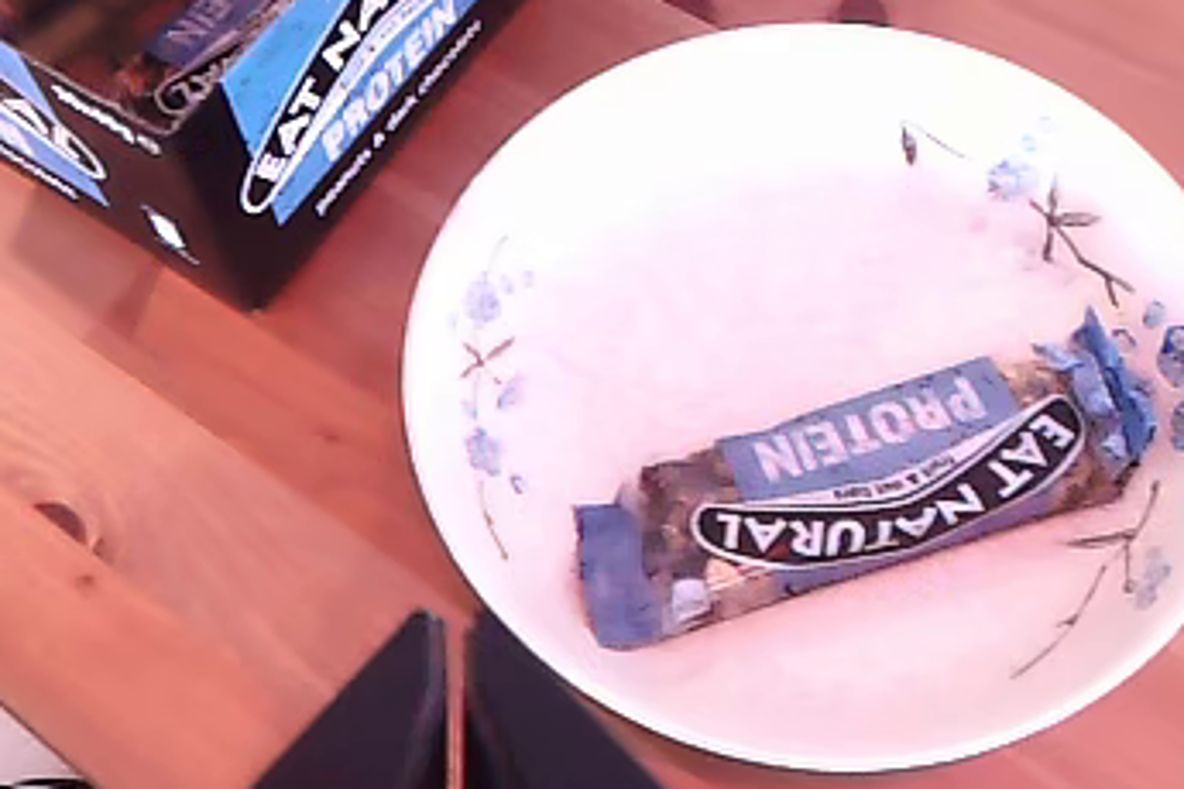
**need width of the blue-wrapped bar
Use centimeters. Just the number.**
3.9

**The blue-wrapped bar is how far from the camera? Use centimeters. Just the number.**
35.5

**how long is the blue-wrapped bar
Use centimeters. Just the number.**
13.5

